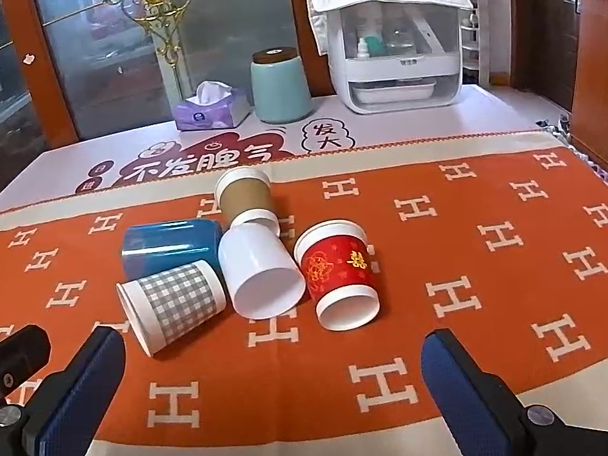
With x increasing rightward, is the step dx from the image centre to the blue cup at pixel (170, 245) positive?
no
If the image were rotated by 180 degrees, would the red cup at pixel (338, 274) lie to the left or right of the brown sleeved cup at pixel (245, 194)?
left
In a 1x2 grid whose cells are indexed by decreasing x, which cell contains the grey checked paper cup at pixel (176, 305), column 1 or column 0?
column 1
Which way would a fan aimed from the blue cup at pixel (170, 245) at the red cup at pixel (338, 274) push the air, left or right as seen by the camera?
right
